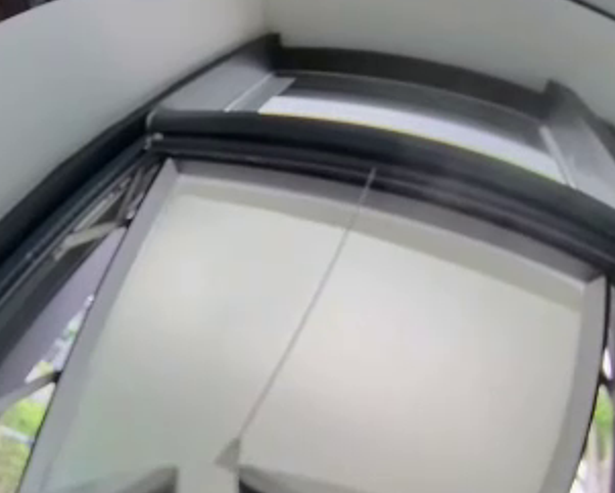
Check if pixel (180, 342) is closer to camera than pixel (1, 483). True or false?
True
How long would a straight line from pixel (182, 283) to pixel (462, 479) be?
53.1 centimeters
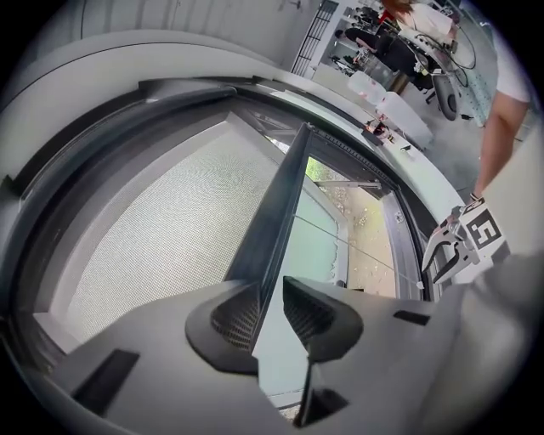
How long would a straight line from pixel (251, 169) to pixel (317, 156) be?
28.2 centimeters
